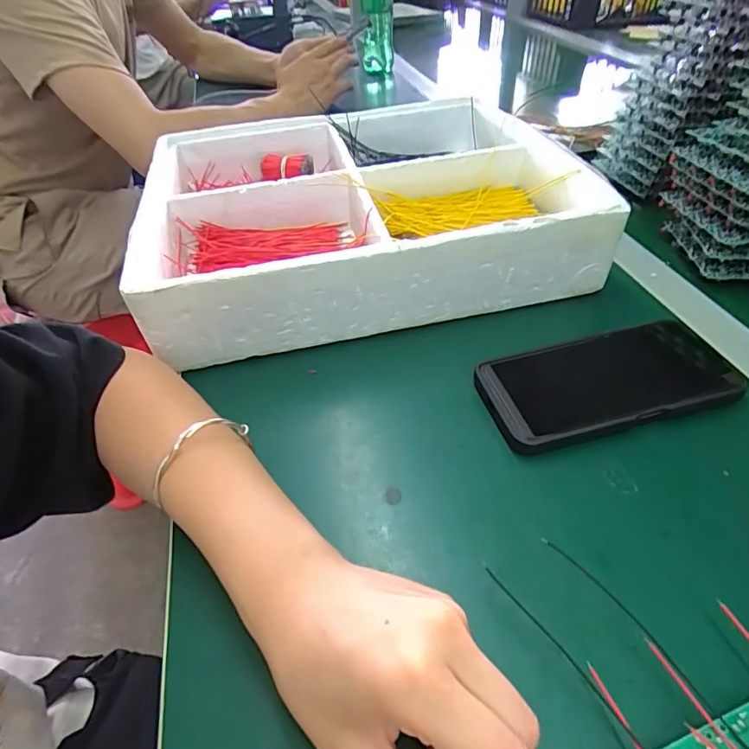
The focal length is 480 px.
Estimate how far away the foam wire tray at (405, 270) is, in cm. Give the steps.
Edges: (121, 283), (620, 193)
Real size ≈ 49.9 cm
Apparent size = √((620 − 121)² + (283 − 193)²) = 507 px
Distance from the camera = focal length × real size / apparent size = 480 × 49.9 / 507 = 47.2 cm
